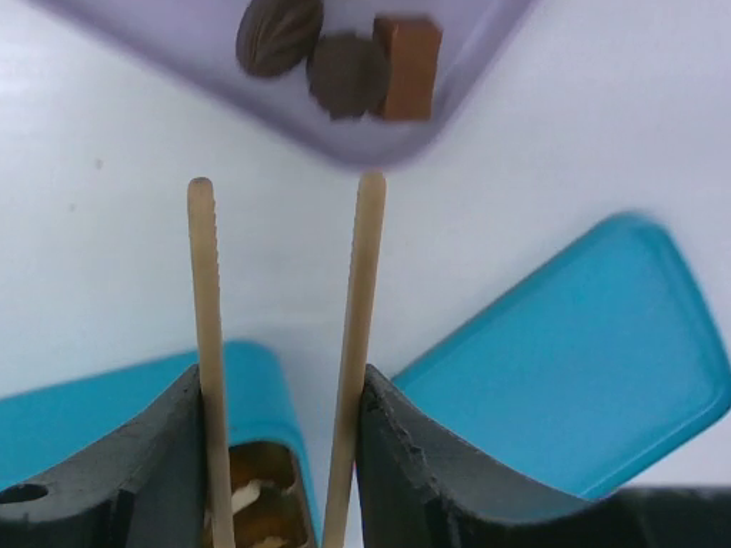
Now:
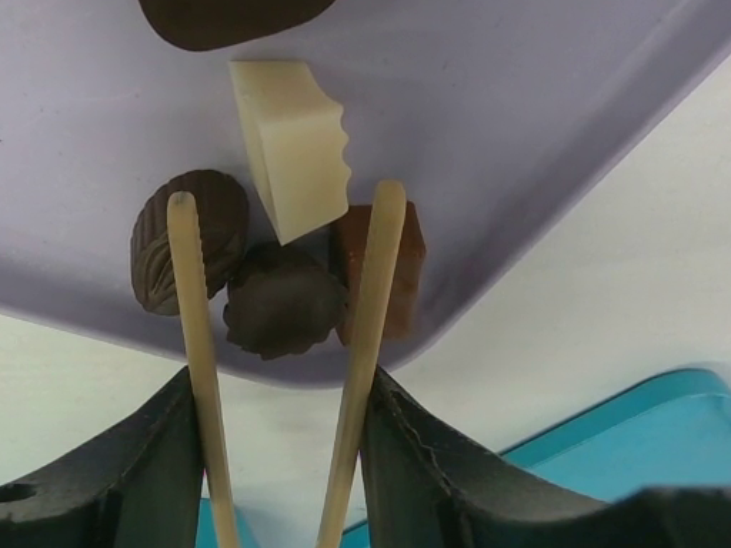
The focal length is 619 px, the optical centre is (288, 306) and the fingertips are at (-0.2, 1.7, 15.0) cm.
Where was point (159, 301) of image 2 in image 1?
[262, 60]
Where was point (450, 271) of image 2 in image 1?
[457, 73]
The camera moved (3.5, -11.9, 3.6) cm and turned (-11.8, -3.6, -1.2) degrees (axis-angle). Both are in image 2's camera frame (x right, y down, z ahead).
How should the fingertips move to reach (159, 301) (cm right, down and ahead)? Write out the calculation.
Same point in image 1: (262, 60)
Lens distortion: small
Without the rotation = (262, 60) rotated by (11.8, 3.6, 1.2) degrees = (307, -103)
Parallax in y = -103 - 301 = -404 px
Pixels from centre = -103 - 306 = -409 px
Depth = (focal length * move down - pixels from centre * move ahead) / parallax = (619 * (-11.9) - (-409) * 3.6) / (-404) = (-7366.1 - (-1472.4)) / (-404) = -5893.7 / (-404) = 14.6 cm
Right of the camera = (x - centre x) * depth / focal length = (159 - 288) * 14.6 / 619 = -3.0 cm
Down from the camera = (y - centre y) * depth / focal length = (301 - 306) * 14.6 / 619 = -0.1 cm
From the fingertips = (right, down, depth) - fingertips = (-3.0, -0.1, 14.6) - (-0.2, 1.7, 15.0) = (-2.8, -1.8, -0.4) cm
Is that point where the fingertips would close? maybe
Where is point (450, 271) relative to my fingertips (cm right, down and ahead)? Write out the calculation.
Same point in image 1: (457, 73)
Lens distortion: small
Without the rotation = (457, 73) rotated by (11.8, 3.6, 1.2) degrees = (528, -90)
Parallax in y = -90 - 271 = -361 px
Pixels from centre = -90 - 306 = -396 px
Depth = (focal length * move down - pixels from centre * move ahead) / parallax = (619 * (-11.9) - (-396) * 3.6) / (-361) = (-7366.1 - (-1425.6)) / (-361) = -5940.5 / (-361) = 16.5 cm
Right of the camera = (x - centre x) * depth / focal length = (450 - 288) * 16.5 / 619 = 4.3 cm
Down from the camera = (y - centre y) * depth / focal length = (271 - 306) * 16.5 / 619 = -0.9 cm
From the fingertips = (right, down, depth) - fingertips = (4.3, -0.9, 16.5) - (-0.2, 1.7, 15.0) = (4.5, -2.6, 1.5) cm
Is that point where the fingertips would close? no
